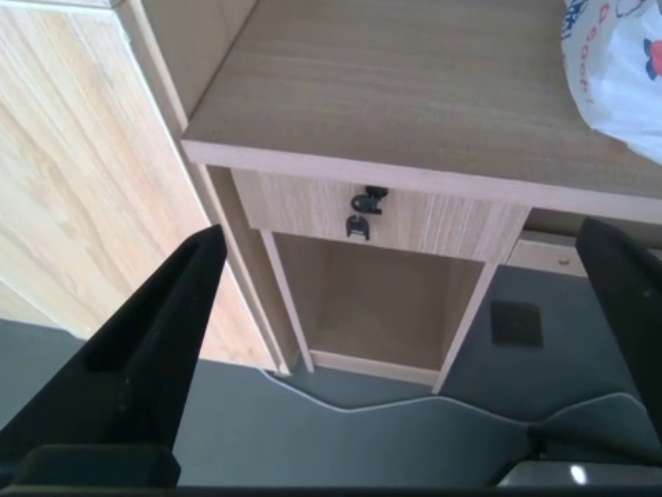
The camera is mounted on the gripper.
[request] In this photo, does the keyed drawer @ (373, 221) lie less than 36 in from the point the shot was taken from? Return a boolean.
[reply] true
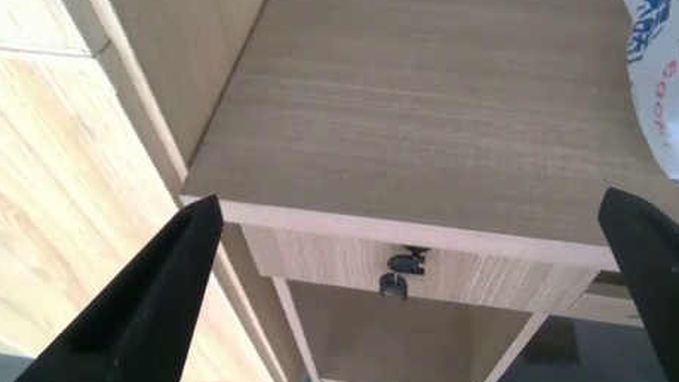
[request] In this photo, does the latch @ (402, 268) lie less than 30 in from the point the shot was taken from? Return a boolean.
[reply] true
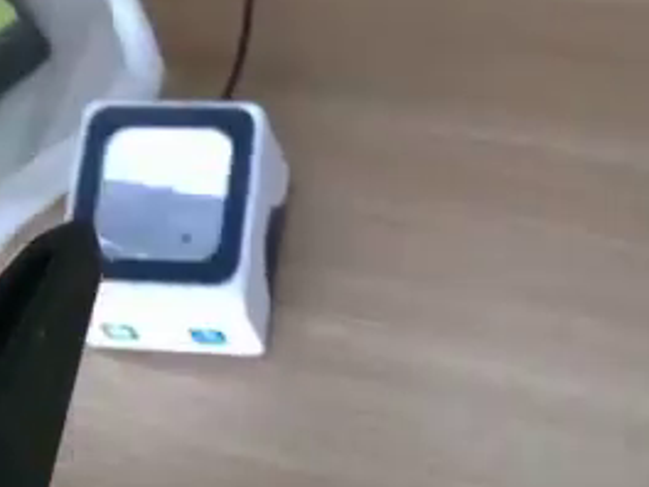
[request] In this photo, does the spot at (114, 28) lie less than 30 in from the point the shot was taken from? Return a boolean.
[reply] true
